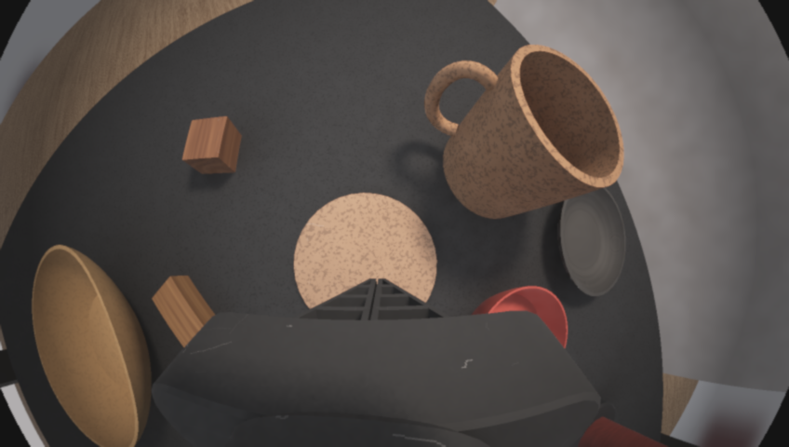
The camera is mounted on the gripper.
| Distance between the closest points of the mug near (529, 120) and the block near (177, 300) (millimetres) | 200 mm |
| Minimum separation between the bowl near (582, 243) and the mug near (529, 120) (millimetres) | 24 mm |
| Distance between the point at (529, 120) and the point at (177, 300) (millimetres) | 229 mm |
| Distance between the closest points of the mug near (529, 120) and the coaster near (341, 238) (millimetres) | 35 mm |
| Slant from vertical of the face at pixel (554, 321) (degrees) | 11° |
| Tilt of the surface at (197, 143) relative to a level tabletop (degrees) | 0° |
